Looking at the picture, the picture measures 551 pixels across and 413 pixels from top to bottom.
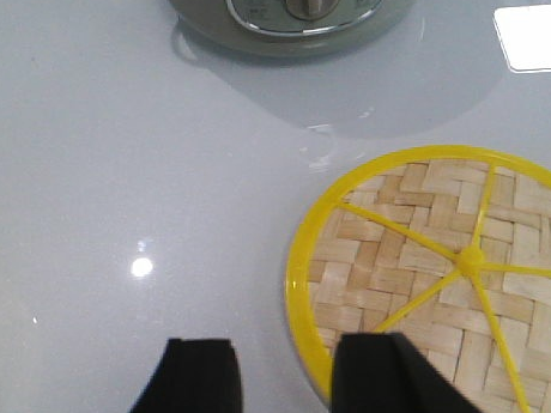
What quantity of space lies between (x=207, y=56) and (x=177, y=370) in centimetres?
46.2

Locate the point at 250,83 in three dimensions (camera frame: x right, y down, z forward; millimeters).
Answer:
(-21, -105, 506)

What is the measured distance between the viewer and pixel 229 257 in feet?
1.353

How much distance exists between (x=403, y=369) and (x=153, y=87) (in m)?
0.452

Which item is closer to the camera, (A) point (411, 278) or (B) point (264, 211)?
(A) point (411, 278)

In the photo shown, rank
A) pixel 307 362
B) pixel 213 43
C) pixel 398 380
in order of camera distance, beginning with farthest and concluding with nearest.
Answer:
pixel 213 43 > pixel 307 362 > pixel 398 380

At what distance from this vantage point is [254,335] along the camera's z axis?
14.95 inches

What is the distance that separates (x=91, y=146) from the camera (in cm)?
47.7

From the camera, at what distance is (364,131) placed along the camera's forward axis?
0.470 metres

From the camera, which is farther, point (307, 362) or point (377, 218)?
point (377, 218)

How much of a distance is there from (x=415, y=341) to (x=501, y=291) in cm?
6.0

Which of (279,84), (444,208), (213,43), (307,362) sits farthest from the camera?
(213,43)

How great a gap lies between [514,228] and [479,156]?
0.229 ft

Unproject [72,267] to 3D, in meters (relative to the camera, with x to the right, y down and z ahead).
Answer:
(-0.143, 0.043, 0.415)

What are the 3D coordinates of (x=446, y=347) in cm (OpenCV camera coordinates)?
(9.7, 8.0, 33.4)

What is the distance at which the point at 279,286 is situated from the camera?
39.8 cm

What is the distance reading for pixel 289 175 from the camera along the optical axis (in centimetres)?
45.0

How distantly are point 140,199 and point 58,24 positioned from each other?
22.8cm

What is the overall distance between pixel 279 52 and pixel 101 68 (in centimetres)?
16.3

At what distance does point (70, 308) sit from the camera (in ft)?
1.304

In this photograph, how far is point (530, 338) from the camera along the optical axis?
13.17 inches

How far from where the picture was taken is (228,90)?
0.503 m

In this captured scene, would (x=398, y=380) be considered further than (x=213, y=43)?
No
